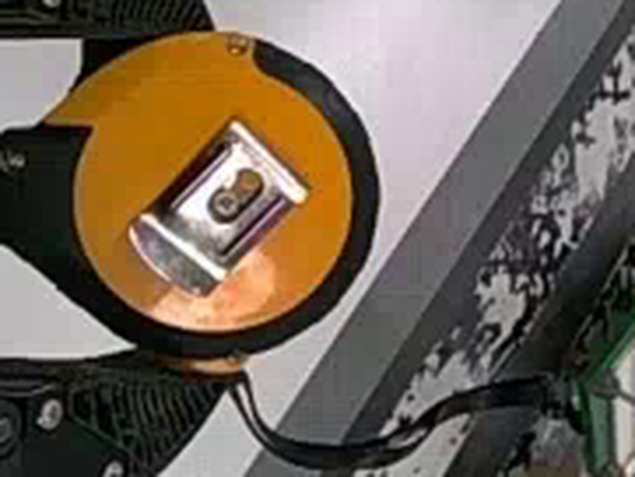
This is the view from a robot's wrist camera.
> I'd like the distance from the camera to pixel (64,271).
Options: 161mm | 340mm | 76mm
161mm
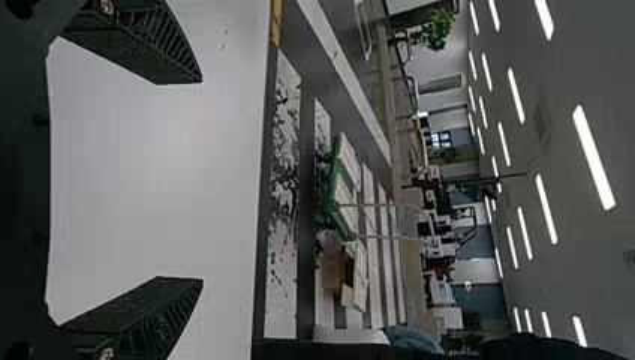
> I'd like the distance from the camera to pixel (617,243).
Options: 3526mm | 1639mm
3526mm
